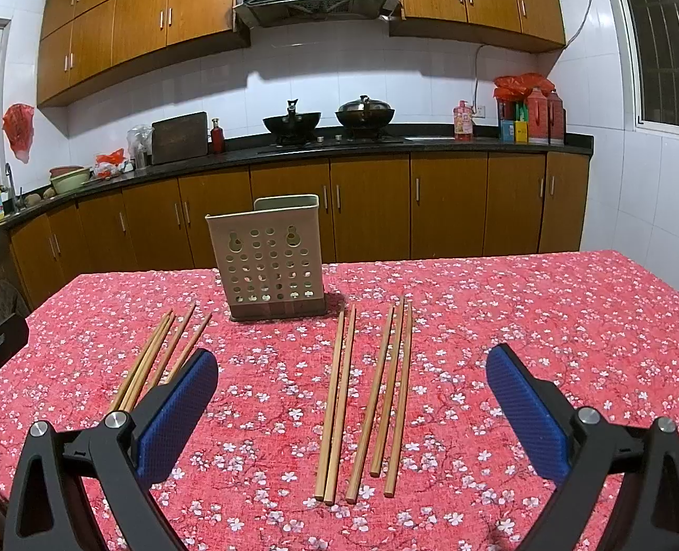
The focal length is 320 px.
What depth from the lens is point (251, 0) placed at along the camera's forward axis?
1.161 m

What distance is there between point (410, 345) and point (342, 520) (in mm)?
208

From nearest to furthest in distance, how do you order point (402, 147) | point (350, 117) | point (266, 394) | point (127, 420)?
point (127, 420)
point (266, 394)
point (402, 147)
point (350, 117)

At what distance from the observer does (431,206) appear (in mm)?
1531

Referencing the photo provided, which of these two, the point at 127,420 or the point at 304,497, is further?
the point at 304,497

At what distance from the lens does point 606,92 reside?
111.6 cm

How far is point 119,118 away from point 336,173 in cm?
173.9

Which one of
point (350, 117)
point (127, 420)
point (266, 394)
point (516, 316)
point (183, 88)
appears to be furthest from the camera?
point (183, 88)

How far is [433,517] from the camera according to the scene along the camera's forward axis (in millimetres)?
167

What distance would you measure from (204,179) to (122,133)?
44.32 inches

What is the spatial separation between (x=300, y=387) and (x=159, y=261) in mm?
1622

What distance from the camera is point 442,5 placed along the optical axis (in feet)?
4.067

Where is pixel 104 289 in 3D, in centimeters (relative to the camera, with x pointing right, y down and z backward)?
(-45.8, 3.4, -50.8)

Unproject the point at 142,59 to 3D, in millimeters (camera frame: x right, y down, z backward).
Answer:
(-1212, -1265, -1349)

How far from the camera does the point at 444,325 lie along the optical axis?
37.4cm

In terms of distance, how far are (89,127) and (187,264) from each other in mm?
1536

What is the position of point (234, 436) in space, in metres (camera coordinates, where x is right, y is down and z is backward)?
(-0.091, 0.138, -0.243)

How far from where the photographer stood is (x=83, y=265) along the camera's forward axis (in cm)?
150.8

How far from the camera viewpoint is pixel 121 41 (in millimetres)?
1211

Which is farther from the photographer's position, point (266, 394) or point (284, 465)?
point (266, 394)

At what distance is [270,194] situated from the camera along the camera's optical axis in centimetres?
147.9

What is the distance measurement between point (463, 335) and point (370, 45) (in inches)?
78.34

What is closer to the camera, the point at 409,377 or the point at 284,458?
the point at 284,458
